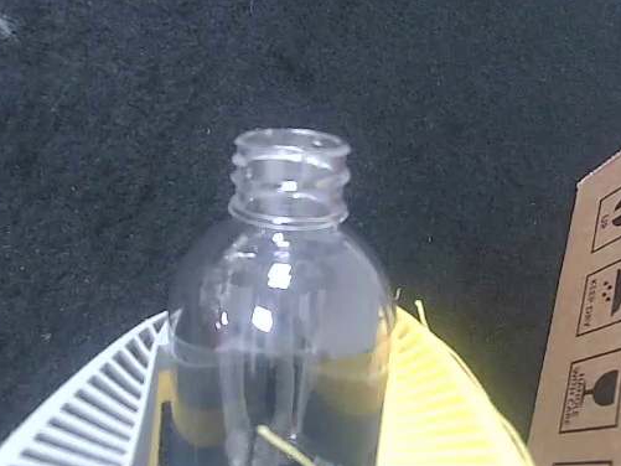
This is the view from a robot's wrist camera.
1. From the box wall at (612, 367), how far is point (476, 222)?
That's roughly 0.068 m.
2. The box wall at (612, 367) is less than 0.1 m from camera, true? Yes or no?
No
3. I want the one farther from the camera, point (273, 17) or point (417, 335).
Point (273, 17) is the farther one.
4. how far is it point (417, 335) to point (42, 16)
Straight line: 0.173 m.
5. How far from the camera would you say point (536, 285) is?
Close to 0.205 m.
6. What is the distance between the camera and point (42, 16)?
0.198 m or so.
7. Can you tell how far point (255, 98) is from the camera?
Roughly 0.207 m.
8. In this picture, how far from the camera is point (476, 222)?
Estimated at 0.210 m.
